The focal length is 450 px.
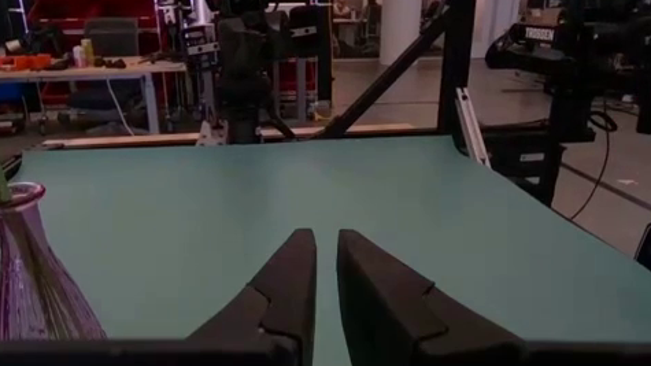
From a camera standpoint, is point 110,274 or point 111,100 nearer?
point 110,274

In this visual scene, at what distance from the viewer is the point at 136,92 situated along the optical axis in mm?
3199

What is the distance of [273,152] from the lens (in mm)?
749

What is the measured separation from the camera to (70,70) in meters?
2.559

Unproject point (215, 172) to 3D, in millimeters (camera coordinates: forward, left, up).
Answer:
(670, 169, 17)

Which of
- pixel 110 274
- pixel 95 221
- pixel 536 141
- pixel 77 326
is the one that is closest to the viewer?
pixel 77 326

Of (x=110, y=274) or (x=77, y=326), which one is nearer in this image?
(x=77, y=326)

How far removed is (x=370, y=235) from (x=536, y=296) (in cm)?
17.0

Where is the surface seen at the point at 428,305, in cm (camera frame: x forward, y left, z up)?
(7.0, -1.6, -1.9)

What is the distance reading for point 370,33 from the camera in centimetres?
517.9

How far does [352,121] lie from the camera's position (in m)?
0.782

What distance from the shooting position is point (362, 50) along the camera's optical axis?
17.157 feet

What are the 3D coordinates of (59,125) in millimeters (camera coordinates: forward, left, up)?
(3929, 2480, 537)

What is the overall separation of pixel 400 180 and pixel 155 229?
1.123 ft

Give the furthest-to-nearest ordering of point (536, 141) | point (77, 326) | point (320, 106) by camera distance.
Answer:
point (320, 106) > point (536, 141) > point (77, 326)

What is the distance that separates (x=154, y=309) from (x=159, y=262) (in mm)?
76

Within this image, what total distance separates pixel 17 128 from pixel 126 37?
168.1 centimetres

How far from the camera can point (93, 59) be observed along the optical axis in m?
2.744

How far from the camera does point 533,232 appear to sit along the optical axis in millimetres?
510

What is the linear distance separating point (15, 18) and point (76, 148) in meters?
3.693

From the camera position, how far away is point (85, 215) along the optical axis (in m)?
0.528

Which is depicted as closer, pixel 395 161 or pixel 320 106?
pixel 395 161

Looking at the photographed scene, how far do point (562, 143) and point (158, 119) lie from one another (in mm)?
2772
